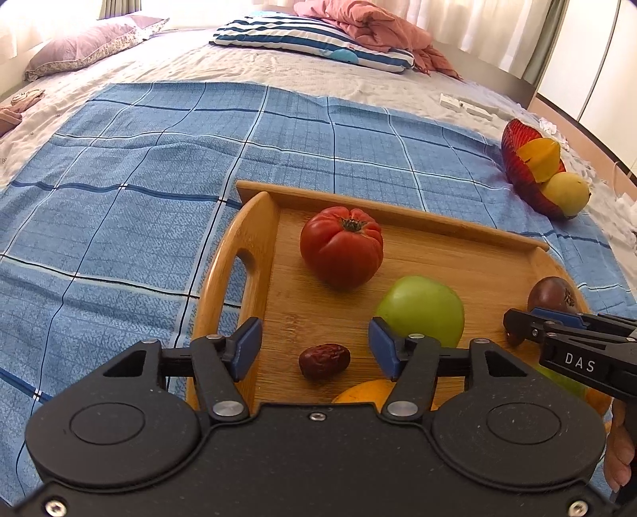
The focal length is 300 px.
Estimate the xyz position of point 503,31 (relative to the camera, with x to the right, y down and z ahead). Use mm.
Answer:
(1023, -1212, 1046)

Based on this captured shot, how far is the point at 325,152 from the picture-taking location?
35.2 centimetres

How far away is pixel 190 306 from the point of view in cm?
18.7

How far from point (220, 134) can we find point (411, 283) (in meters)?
0.288

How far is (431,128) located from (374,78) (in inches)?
14.43

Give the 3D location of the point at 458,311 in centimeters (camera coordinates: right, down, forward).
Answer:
(8.4, 3.6, 16.0)

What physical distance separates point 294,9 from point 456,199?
4.192 feet

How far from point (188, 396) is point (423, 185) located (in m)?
0.342

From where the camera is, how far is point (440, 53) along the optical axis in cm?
109.9

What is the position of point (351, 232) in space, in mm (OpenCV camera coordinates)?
(23, -12, 200)

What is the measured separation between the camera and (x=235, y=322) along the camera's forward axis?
0.183 metres

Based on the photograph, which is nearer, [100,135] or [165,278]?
[165,278]

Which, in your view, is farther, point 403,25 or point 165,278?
point 403,25

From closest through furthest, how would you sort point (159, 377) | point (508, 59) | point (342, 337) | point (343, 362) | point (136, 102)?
point (159, 377) < point (343, 362) < point (342, 337) < point (136, 102) < point (508, 59)

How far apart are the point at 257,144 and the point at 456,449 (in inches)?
13.65

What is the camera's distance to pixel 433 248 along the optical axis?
0.875 ft

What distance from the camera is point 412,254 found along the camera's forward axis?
0.257 meters

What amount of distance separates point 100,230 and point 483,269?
0.361 metres

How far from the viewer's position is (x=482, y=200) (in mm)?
368

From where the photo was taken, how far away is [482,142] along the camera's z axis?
499mm

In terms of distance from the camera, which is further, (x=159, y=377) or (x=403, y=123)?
(x=403, y=123)

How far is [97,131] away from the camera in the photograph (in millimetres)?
304

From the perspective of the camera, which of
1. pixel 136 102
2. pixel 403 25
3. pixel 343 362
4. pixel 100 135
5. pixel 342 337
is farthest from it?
pixel 403 25
